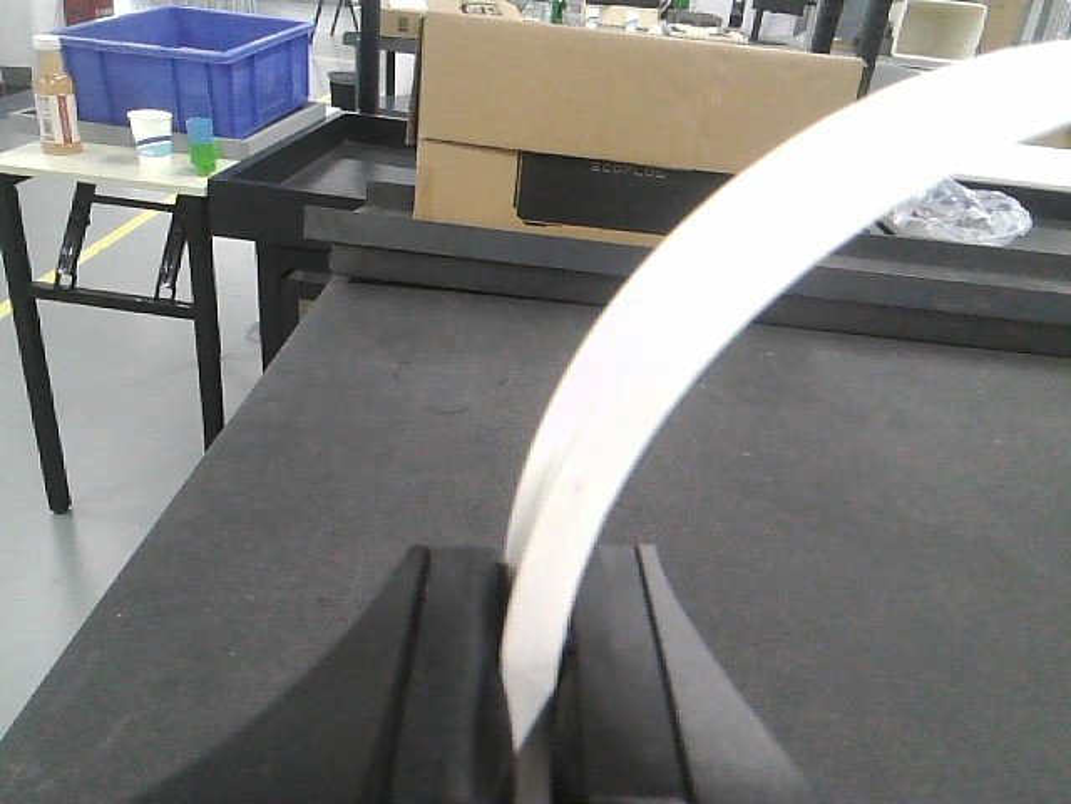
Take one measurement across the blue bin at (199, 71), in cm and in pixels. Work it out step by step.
True size ~ 46.3 cm
Edge pixels: (64, 56), (309, 84)
Size in pixels = sqrt((309 - 64)**2 + (84 - 56)**2) = 247 px
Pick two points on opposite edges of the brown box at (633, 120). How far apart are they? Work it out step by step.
True size ~ 21.6 cm
Edge pixels: (621, 240), (643, 35)
Size in pixels = sqrt((643 - 621)**2 + (240 - 35)**2) = 206 px
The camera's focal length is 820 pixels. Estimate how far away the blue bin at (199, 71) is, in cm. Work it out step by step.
Depth = focal length * true size / size in pixels = 820 * 46.3 / 247 = 153.7 cm
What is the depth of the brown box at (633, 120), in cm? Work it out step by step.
Depth = focal length * true size / size in pixels = 820 * 21.6 / 206 = 86.0 cm
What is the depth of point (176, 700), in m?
0.435
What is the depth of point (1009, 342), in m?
0.942
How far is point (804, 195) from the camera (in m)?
0.086
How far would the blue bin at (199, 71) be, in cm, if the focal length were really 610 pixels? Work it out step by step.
Depth = focal length * true size / size in pixels = 610 * 46.3 / 247 = 114.3 cm
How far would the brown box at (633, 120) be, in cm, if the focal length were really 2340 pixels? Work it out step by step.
Depth = focal length * true size / size in pixels = 2340 * 21.6 / 206 = 245.4 cm
